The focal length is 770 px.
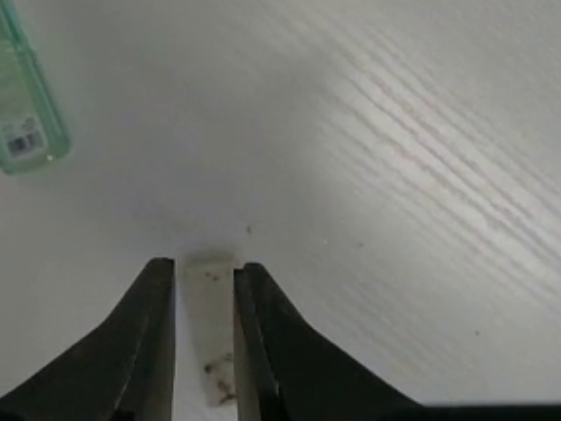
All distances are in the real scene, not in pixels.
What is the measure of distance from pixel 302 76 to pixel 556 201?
0.101 meters

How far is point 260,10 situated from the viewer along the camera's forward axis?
10.80 inches

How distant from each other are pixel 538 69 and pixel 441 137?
4.1 cm

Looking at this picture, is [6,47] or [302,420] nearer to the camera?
[302,420]

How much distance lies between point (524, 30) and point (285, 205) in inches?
4.14

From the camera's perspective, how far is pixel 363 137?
11.07 inches

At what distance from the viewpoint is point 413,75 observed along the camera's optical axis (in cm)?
27.7

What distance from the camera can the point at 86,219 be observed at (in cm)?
28.7

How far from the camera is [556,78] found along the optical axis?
0.277 m

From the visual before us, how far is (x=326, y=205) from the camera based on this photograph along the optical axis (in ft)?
0.935

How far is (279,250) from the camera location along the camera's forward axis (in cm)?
28.8

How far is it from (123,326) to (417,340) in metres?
0.201

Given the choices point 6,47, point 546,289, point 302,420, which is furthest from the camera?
point 546,289

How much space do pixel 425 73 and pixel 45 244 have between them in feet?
0.509

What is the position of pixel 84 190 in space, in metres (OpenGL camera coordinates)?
(-0.074, 0.008, -0.285)

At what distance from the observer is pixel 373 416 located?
78 millimetres

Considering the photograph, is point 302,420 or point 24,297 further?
point 24,297

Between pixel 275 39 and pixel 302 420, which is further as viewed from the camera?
pixel 275 39

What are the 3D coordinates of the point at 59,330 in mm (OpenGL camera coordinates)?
(-86, -46, -294)

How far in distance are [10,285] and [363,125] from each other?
5.81 inches

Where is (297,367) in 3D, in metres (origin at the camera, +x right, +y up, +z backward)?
(0.002, -0.019, -0.094)

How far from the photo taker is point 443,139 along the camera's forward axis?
0.921ft

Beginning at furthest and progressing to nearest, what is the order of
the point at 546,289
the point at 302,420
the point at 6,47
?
the point at 546,289 → the point at 6,47 → the point at 302,420
